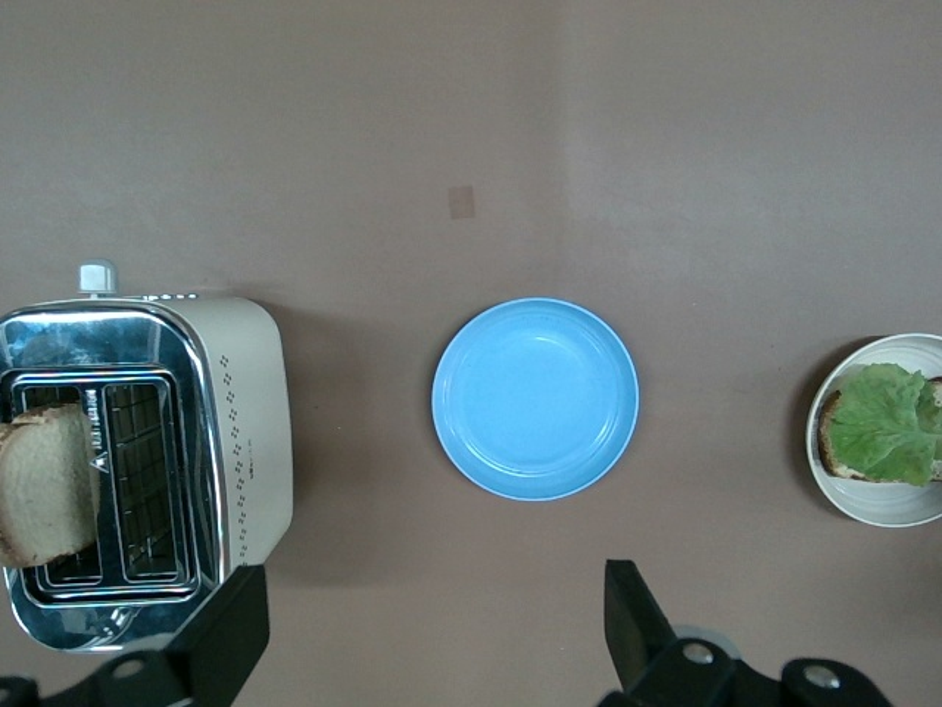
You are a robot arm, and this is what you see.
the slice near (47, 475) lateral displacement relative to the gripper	Left 266 millimeters
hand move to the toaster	Left 188 millimeters, up 33 millimeters, forward 212 millimeters
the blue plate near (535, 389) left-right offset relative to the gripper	Right 67 millimeters
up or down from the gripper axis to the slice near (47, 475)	Down
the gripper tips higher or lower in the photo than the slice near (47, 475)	Lower
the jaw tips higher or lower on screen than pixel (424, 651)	Higher
